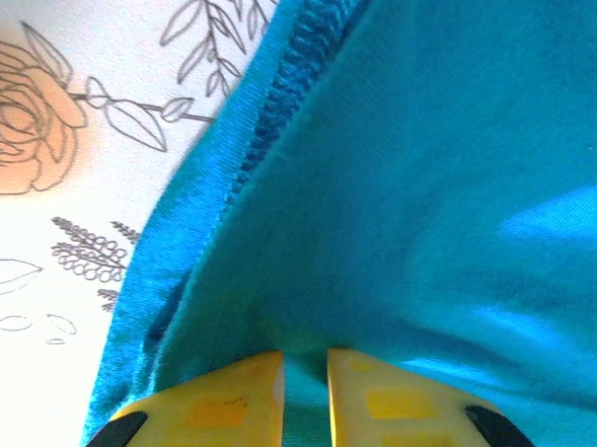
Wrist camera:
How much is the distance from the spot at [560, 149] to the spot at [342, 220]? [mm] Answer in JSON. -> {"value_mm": 50}
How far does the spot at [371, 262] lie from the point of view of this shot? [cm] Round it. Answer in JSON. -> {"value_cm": 8}
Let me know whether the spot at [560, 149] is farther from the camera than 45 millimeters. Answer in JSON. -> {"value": true}
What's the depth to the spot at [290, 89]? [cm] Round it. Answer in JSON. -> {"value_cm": 7}
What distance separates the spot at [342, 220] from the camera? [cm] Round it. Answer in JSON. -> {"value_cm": 8}
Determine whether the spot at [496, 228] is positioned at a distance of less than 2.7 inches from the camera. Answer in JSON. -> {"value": false}
